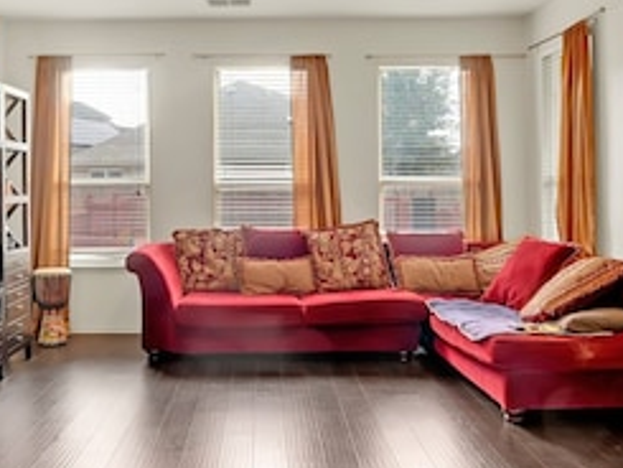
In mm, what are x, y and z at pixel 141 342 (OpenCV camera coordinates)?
(-1371, 852, 6022)

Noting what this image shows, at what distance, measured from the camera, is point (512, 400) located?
165 inches

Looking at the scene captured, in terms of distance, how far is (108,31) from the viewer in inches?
249

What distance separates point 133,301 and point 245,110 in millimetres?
1904

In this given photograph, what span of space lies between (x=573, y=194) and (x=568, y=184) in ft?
0.43

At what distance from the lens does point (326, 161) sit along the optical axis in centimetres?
641

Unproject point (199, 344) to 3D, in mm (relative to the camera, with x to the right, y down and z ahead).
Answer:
(-810, 779, 5416)

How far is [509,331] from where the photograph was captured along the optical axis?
14.1 feet

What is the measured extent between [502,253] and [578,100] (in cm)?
132

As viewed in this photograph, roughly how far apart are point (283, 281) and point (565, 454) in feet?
8.56

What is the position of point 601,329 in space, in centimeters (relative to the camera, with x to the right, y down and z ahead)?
(156, 51, 428)

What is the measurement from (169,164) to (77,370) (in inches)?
78.7

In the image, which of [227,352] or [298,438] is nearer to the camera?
[298,438]

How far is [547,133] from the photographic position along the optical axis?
6.36 metres

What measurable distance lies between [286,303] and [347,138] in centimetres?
176

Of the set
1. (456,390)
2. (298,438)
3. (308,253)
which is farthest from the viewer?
(308,253)

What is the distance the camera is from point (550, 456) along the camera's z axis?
12.1ft

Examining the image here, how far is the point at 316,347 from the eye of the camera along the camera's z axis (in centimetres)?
549

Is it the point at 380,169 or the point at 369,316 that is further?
the point at 380,169

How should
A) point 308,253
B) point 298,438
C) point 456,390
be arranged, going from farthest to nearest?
1. point 308,253
2. point 456,390
3. point 298,438

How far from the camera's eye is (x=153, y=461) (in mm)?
3497

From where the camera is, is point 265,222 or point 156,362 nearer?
point 156,362

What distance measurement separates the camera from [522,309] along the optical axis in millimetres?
5141
